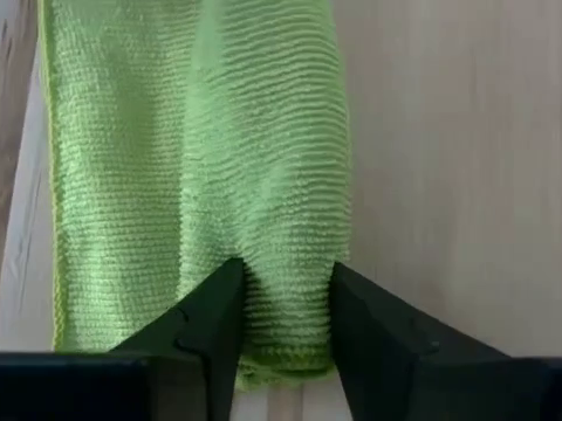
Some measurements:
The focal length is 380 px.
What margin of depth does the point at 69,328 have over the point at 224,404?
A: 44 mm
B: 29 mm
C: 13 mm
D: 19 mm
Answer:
B
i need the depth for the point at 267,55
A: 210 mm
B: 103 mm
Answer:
B
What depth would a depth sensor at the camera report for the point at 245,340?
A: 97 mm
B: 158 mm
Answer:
A
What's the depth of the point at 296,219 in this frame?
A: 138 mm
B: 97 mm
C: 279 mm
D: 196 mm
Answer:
B
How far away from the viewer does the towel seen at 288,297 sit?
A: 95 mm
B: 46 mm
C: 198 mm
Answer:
A
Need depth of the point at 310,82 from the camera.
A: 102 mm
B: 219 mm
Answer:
A
